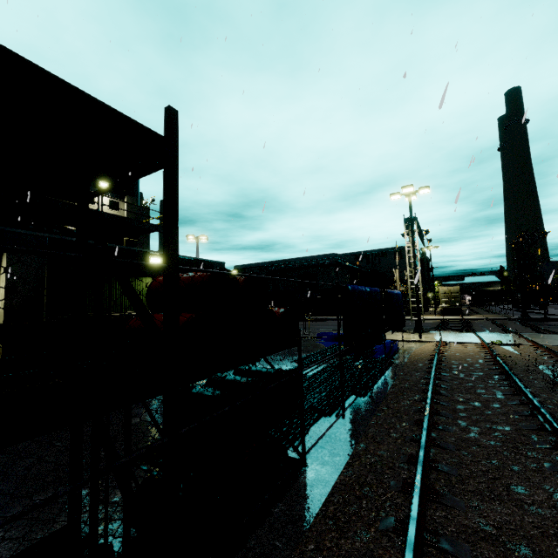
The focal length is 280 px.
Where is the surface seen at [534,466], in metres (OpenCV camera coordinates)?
(3.90, 2.86, 4.27)

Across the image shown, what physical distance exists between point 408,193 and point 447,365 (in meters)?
12.5

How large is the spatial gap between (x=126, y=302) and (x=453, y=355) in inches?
557

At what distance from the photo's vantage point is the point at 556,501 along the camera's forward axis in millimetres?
3518

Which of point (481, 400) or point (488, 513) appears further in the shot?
point (481, 400)

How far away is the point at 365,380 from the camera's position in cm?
909

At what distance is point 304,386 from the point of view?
8852 millimetres

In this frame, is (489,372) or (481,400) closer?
(481,400)

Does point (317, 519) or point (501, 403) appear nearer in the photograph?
point (317, 519)

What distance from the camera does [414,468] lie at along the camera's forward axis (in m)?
4.27

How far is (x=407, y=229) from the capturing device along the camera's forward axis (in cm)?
2253

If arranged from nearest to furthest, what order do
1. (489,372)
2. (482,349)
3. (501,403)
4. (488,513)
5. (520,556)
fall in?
(520,556) → (488,513) → (501,403) → (489,372) → (482,349)

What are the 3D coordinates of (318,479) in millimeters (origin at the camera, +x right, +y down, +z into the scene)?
(620, 3140, 4359)

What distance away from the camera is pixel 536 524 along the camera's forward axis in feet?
10.5

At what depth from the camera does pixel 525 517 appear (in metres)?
3.29

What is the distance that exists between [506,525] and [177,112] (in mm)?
5824

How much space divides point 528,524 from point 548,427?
3.13 meters

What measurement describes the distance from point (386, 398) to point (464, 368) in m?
4.62

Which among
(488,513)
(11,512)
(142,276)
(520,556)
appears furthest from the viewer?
(142,276)

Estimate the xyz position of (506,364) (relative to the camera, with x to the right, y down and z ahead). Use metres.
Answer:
(8.38, 3.17, 10.29)

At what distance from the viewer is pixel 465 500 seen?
360 centimetres

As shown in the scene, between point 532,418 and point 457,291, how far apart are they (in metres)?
39.2

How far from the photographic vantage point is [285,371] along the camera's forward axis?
4566mm
